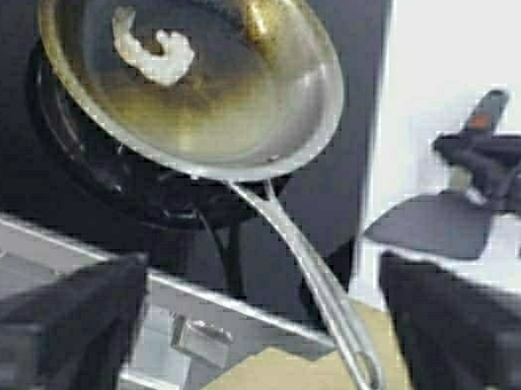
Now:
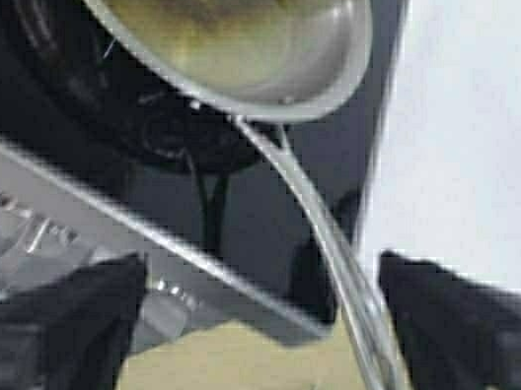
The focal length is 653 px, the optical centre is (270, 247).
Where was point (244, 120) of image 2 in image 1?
[235, 182]
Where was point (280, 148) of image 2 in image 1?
[267, 198]
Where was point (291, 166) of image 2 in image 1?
[276, 212]
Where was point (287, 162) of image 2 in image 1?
[272, 209]
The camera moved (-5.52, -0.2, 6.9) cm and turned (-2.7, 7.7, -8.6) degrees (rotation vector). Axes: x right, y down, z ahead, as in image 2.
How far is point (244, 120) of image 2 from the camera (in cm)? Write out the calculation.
Same point in image 1: (235, 182)
Lens distortion: small
With the camera's turn undone = (235, 182) rotated by (2.7, -7.7, 8.6) degrees = (158, 138)
Disparity in x = 158 - 244 = -86 px
Pixels from centre = 158 - 270 = -112 px
Depth = (focal length * move right - pixels from centre * move ahead) / disparity = (653 * (-5.52) - (-112) * 6.9) / (-86) = (-3604.56 - (-772.8)) / (-86) = -2831.76 / (-86) = 32.9 cm
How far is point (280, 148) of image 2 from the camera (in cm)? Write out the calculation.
Same point in image 1: (267, 198)
Lens distortion: small
With the camera's turn undone = (267, 198) rotated by (2.7, -7.7, 8.6) degrees = (189, 160)
Disparity in x = 189 - 280 = -91 px
Pixels from centre = 189 - 270 = -81 px
Depth = (focal length * move right - pixels from centre * move ahead) / disparity = (653 * (-5.52) - (-81) * 6.9) / (-91) = (-3604.56 - (-558.9)) / (-91) = -3045.66 / (-91) = 33.5 cm
